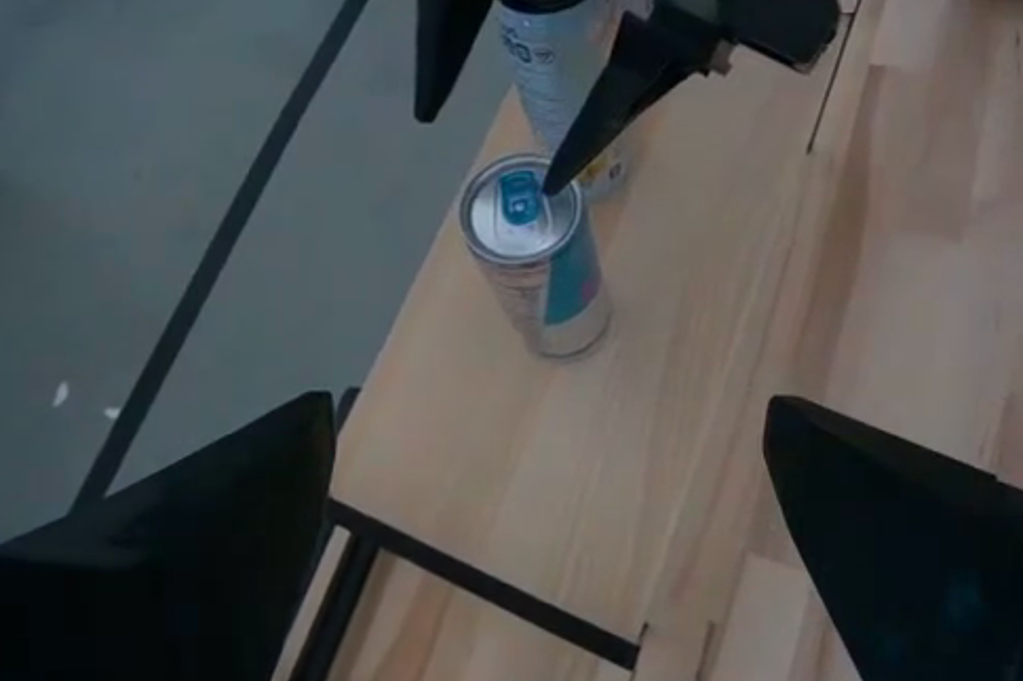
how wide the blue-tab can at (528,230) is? That'd be about 0.049 m.
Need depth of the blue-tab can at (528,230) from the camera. 0.276 m or so.
